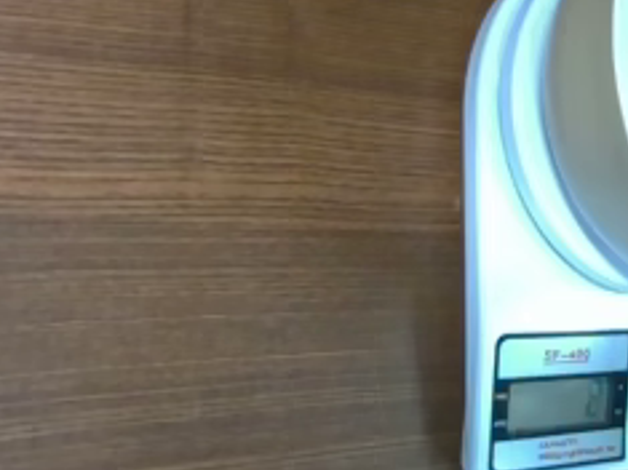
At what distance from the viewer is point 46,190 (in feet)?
0.94

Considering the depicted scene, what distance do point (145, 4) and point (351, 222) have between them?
0.10 meters

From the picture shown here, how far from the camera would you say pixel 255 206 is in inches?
12.18

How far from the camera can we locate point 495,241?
1.039 feet

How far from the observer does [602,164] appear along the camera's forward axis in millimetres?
262

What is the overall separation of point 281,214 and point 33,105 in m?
0.09

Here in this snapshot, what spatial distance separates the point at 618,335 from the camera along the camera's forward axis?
1.096 feet

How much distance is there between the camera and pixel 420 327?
0.33 meters

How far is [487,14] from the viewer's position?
0.34 metres

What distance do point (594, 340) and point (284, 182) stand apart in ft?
0.44

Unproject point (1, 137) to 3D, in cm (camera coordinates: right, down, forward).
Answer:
(-9.2, -2.9, 28.4)

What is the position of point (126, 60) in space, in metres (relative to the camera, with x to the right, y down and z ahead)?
(-0.058, -0.056, 0.299)

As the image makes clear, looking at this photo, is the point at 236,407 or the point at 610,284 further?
the point at 610,284

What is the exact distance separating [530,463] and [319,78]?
165 mm

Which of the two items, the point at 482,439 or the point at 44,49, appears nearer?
the point at 44,49

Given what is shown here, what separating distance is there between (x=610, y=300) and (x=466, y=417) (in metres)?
0.08

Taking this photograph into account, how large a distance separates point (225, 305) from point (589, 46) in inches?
5.73

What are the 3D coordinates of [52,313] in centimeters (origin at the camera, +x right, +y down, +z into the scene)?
(-7.9, 2.5, 28.4)

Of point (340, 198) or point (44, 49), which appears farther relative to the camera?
point (340, 198)

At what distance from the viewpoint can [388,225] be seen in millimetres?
326

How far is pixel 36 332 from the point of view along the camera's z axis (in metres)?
0.28
